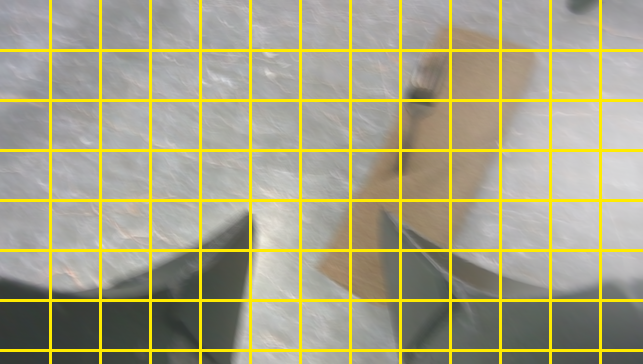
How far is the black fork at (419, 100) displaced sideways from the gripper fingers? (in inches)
3.5 inches right.

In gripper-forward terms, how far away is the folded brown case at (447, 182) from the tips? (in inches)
Roughly 3.3 inches.

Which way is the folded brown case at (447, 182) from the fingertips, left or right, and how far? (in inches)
4.1 inches right.

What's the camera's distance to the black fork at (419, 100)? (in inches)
Roughly 11.3 inches.

